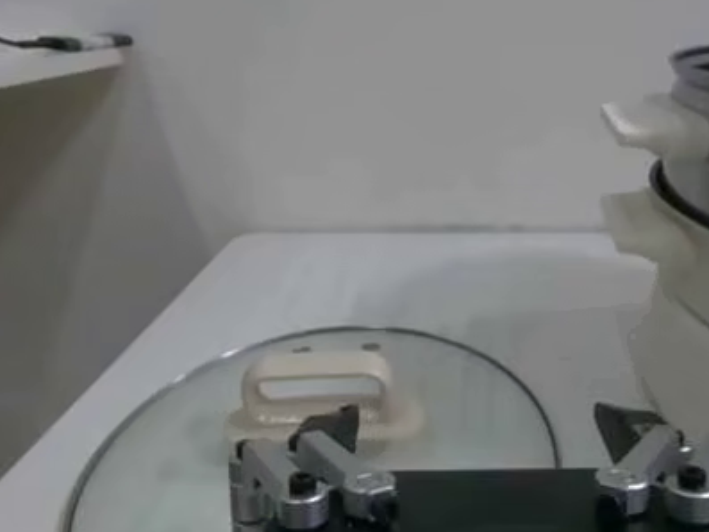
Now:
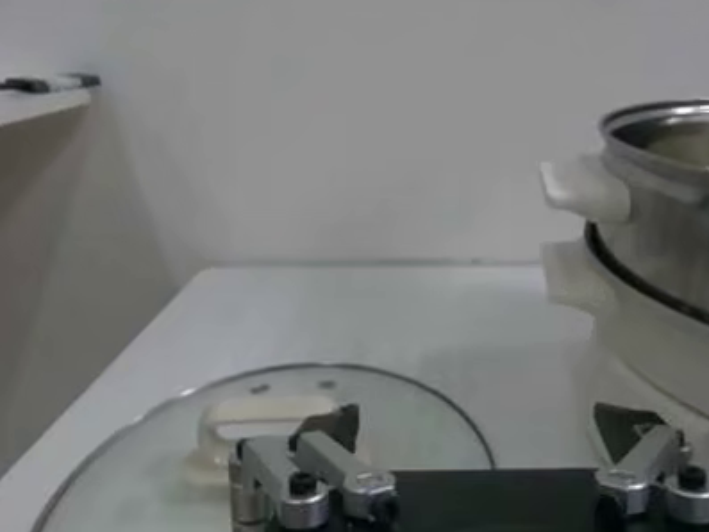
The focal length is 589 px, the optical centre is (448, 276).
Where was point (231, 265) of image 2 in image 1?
[266, 230]
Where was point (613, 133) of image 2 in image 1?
[686, 67]
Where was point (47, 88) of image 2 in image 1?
[79, 46]
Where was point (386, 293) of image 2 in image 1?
[426, 257]
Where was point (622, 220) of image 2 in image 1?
[703, 156]
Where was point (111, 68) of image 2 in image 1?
[142, 27]
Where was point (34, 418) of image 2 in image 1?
[74, 387]
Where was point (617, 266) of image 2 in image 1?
[691, 211]
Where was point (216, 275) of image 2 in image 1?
[252, 241]
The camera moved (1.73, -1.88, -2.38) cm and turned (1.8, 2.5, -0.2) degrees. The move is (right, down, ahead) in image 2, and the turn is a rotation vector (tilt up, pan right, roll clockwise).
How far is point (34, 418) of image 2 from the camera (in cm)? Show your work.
Same point in image 1: (74, 387)
Lens distortion: small
Without the rotation = (74, 387) rotated by (-1.8, -2.5, 0.2) degrees = (34, 408)
Shift in y = 408 - 418 = -10 px
Pixels from centre = 408 - 276 = 132 px
Depth = (focal length * move down - pixels from centre * move ahead) / shift = (589 * (-1.88) - 132 * (-2.38)) / (-10) = (-1107.32 - (-314.16)) / (-10) = -793.16 / (-10) = 79.3 cm
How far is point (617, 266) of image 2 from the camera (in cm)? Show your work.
Same point in image 1: (691, 211)
Lens distortion: small
Without the rotation = (691, 211) rotated by (-1.8, -2.5, 0.2) degrees = (661, 231)
Shift in x = 661 - 617 = 44 px
Pixels from centre = 661 - 448 = 213 px
Depth = (focal length * move right - pixels from centre * move ahead) / shift = (589 * 1.73 - 213 * (-2.38)) / 44 = (1018.97 - (-506.94)) / 44 = 1525.91 / 44 = 34.7 cm
